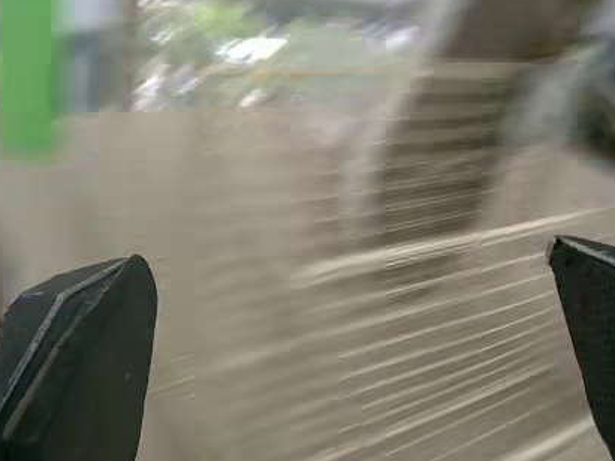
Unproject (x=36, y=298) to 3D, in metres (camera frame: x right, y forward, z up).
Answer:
(-0.033, 0.071, -0.008)

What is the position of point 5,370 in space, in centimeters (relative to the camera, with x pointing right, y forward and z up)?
(-3.1, 6.0, -1.4)

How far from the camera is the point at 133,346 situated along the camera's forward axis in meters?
0.085

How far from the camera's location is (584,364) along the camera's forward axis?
94 millimetres

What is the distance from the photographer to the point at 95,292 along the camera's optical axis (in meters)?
0.074

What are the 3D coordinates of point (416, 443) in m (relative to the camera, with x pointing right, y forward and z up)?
(0.055, 0.299, -0.108)

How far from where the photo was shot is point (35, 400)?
58 mm

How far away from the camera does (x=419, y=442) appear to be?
0.299 m

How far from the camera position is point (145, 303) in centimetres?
9.3

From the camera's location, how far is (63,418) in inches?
2.36

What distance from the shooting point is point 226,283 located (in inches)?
14.24

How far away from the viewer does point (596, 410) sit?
0.090m

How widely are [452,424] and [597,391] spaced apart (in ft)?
0.790
